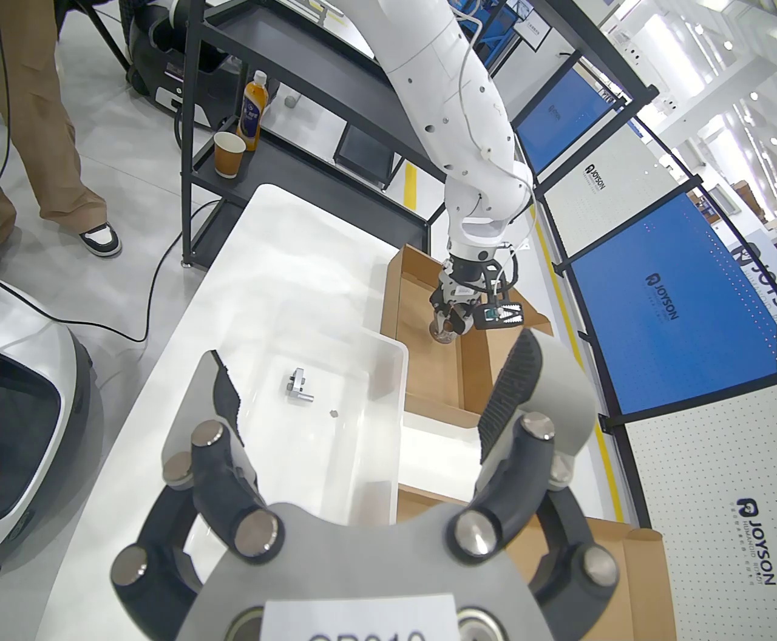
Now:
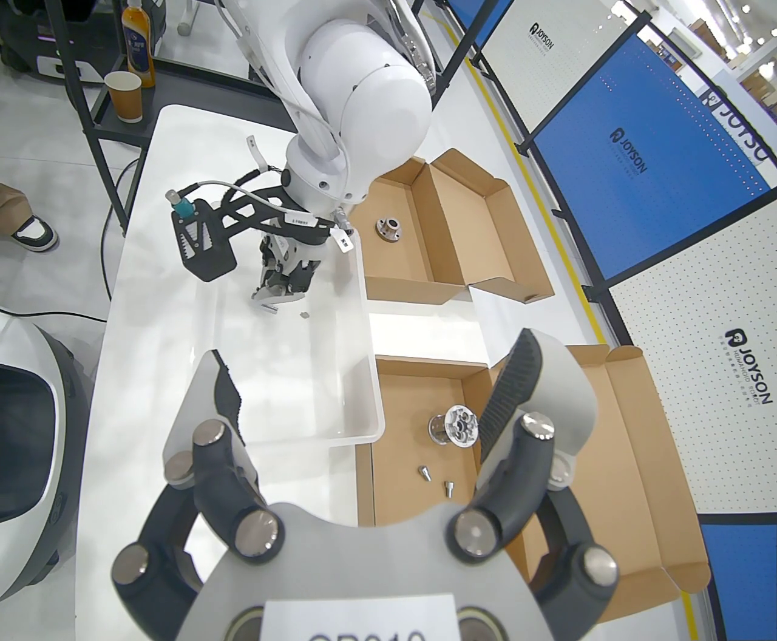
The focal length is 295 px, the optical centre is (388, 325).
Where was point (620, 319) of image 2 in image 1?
[633, 460]
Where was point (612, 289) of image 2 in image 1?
[628, 425]
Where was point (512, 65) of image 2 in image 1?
[561, 192]
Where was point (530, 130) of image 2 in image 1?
[569, 254]
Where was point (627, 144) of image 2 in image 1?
[661, 289]
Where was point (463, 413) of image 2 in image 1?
hidden
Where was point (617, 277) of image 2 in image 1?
[635, 415]
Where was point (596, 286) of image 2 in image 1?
[612, 417]
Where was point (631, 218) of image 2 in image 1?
[656, 359]
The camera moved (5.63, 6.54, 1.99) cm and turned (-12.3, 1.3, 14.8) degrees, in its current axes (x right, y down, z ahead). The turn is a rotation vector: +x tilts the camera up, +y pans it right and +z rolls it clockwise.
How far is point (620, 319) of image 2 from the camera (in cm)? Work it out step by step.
Same point in image 1: (633, 460)
Lens distortion: small
With the camera's turn undone = (633, 460) rotated by (12.3, -1.3, -14.8) degrees = (627, 328)
Shift in y = 328 − 319 = 9 px, too small to triangulate
Depth ≈ 160.0 cm
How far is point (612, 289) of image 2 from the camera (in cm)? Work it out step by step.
Same point in image 1: (628, 425)
Lens distortion: small
With the camera's turn undone = (628, 425) rotated by (12.3, -1.3, -14.8) degrees = (620, 298)
Shift in y = 298 − 289 = 9 px, too small to triangulate
Depth ≈ 162.7 cm
